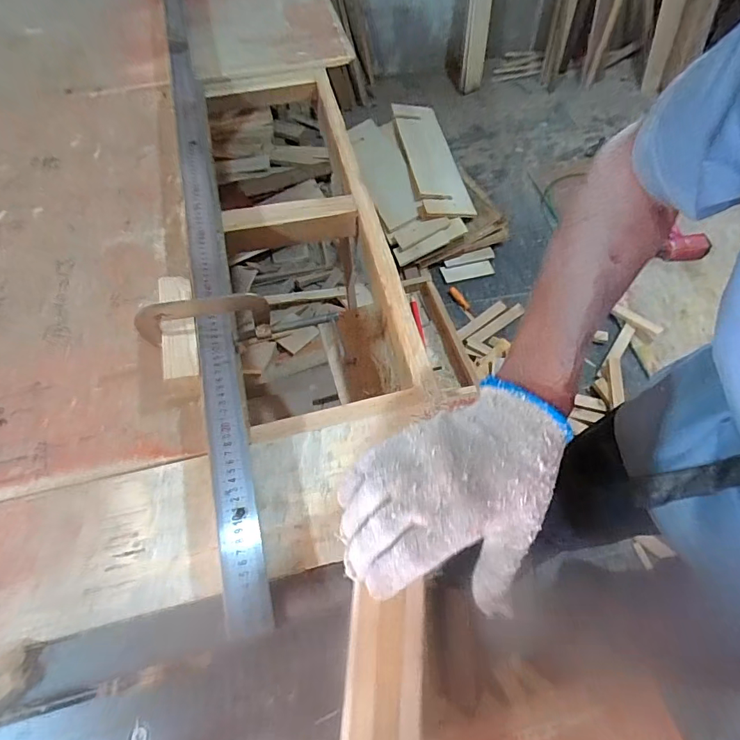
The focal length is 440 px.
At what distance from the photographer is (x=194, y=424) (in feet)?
1.719

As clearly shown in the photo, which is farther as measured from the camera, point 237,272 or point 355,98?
point 355,98

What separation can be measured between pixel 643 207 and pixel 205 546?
0.504m

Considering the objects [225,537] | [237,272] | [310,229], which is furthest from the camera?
[237,272]

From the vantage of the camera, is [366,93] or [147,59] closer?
[147,59]

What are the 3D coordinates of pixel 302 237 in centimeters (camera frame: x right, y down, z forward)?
(-11.6, -22.8, 74.9)

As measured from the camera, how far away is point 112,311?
0.619 metres

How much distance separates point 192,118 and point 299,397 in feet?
2.457

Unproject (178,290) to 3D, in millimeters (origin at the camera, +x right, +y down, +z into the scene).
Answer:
(-248, -103, 567)

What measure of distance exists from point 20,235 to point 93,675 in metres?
0.638

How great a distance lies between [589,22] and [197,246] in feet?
7.235

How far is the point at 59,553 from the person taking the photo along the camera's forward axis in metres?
0.455

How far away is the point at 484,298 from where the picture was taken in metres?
1.579

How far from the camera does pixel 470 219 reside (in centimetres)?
162.3

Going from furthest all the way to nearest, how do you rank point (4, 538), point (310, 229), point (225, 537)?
point (310, 229) > point (4, 538) > point (225, 537)

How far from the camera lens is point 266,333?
1.852 ft

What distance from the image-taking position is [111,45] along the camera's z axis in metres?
1.024

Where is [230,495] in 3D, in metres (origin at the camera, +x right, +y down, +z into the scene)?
(-0.139, 0.125, 0.437)

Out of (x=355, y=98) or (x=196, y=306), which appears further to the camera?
(x=355, y=98)

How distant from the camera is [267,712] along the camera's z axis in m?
0.387

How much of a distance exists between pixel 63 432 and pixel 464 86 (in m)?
2.188

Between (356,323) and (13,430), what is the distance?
1.580ft

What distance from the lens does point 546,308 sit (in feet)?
1.075
